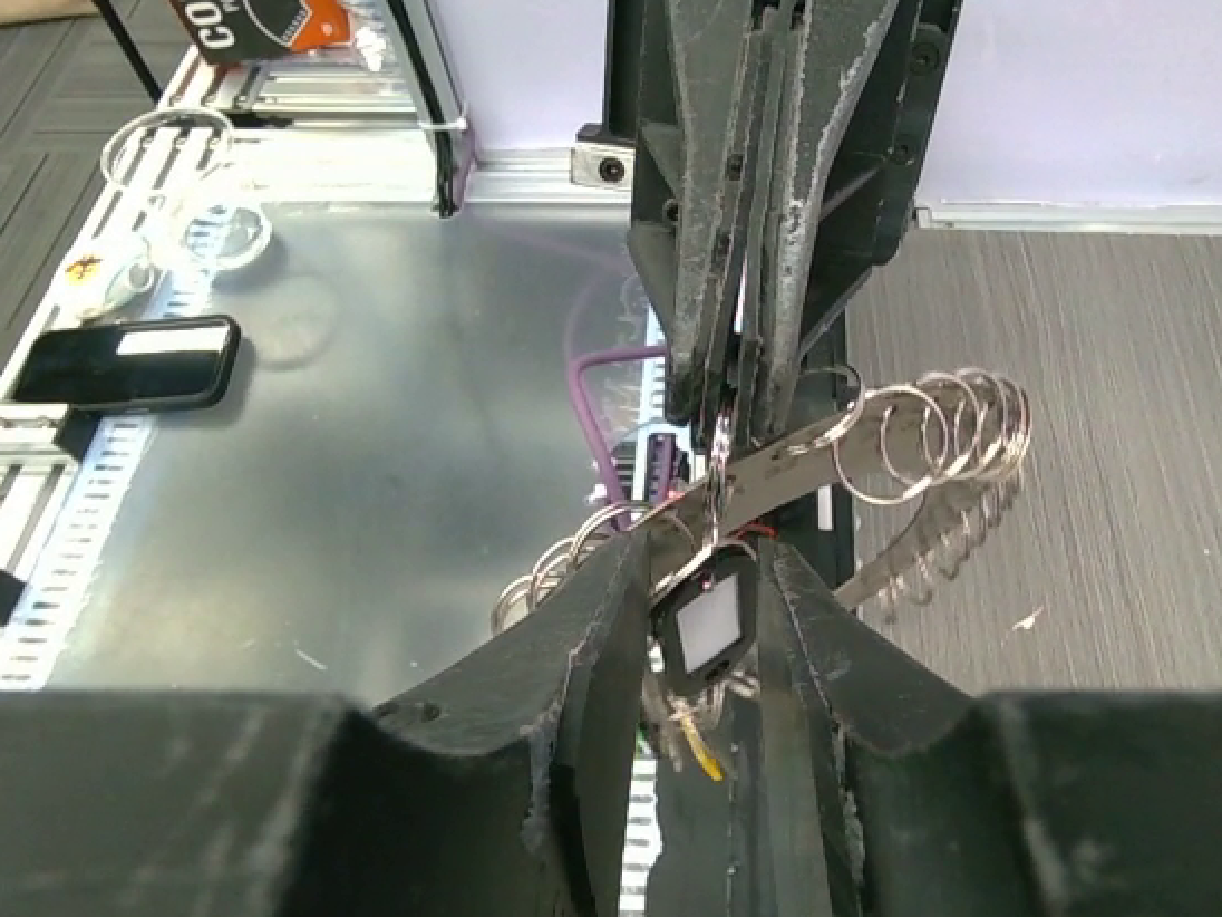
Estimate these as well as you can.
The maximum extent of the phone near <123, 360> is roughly 15.1 centimeters.
